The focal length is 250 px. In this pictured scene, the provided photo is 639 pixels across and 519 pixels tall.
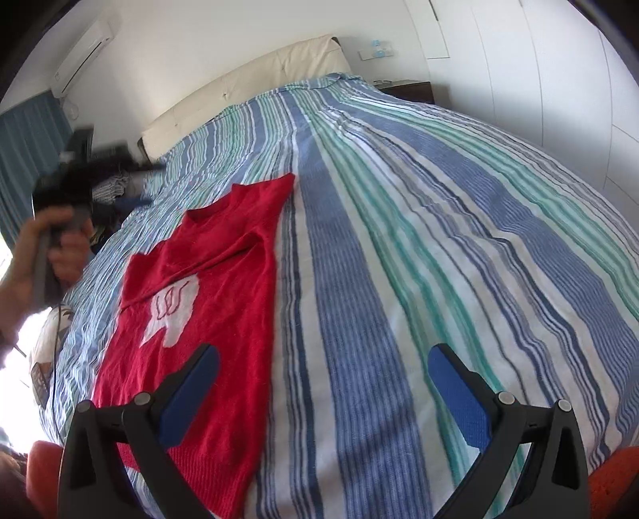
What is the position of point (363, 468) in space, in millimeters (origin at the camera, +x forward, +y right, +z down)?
(114, 26, 118)

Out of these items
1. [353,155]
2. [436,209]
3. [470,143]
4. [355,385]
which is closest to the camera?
[355,385]

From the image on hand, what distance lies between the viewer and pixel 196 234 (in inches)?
16.16

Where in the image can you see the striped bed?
(399,240)

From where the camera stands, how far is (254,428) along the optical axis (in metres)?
0.146

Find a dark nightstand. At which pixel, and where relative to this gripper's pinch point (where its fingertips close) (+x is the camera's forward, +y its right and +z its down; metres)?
(411, 88), offset (1.032, 0.575, -1.223)

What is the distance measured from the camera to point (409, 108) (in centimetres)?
51.8

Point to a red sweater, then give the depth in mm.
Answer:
(224,304), 244 mm

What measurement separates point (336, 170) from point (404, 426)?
0.374 meters

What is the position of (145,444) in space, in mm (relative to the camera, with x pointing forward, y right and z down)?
(40, -46, 45)

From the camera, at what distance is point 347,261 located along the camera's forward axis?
0.237 metres

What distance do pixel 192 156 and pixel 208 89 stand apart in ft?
1.835

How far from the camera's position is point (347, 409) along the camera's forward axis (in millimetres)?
144

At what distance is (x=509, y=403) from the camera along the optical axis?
0.054 m

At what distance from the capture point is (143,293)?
34.3 centimetres

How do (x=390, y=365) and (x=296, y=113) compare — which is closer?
(x=390, y=365)

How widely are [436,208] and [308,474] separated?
272 millimetres

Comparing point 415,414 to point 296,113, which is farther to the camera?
point 296,113

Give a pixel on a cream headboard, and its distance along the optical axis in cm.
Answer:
(248, 80), 120.1 cm

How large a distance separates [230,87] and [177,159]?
60.8cm

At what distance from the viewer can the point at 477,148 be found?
285mm
